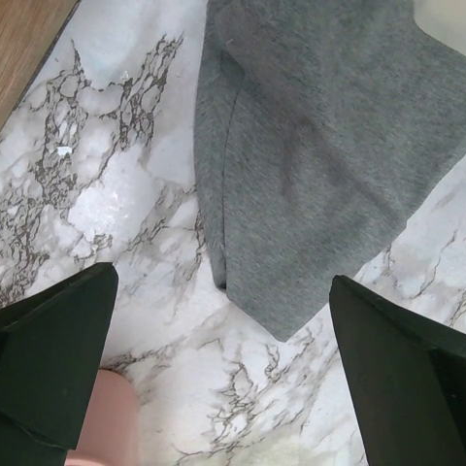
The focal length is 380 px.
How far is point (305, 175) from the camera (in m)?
0.225
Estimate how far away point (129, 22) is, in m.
0.200
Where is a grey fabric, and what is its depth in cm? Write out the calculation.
Position in the image: (303, 148)
Edge pixels: (204, 48), (405, 221)
Size in pixels = sqrt((405 - 204)^2 + (221 - 48)^2) = 265 px
Real size ≈ 15.6 cm
Distance from the camera = focal length * real size / size in pixels = 380 * 15.6 / 265 = 22.4 cm
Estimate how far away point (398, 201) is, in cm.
23.9
